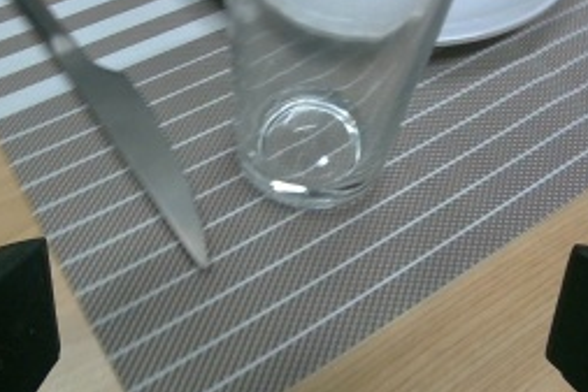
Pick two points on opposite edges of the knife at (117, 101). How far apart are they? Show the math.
Actual size: about 2.2 cm
Edge pixels: (93, 119), (135, 90)
Apparent size = sqrt((135 - 93)^2 + (119 - 90)^2) = 51 px
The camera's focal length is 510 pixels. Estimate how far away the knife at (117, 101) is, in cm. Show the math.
Distance = focal length * actual size / apparent size = 510 * 2.2 / 51 = 22.0 cm
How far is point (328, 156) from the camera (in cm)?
16.3
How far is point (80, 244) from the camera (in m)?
0.180
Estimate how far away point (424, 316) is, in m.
0.168
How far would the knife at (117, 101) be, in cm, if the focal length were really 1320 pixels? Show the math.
Distance = focal length * actual size / apparent size = 1320 * 2.2 / 51 = 56.9 cm
